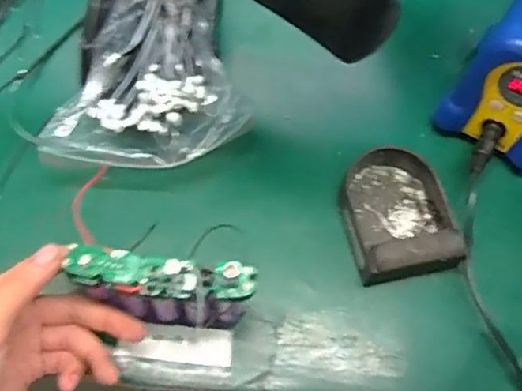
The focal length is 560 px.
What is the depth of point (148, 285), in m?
0.364
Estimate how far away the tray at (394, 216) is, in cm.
43.7
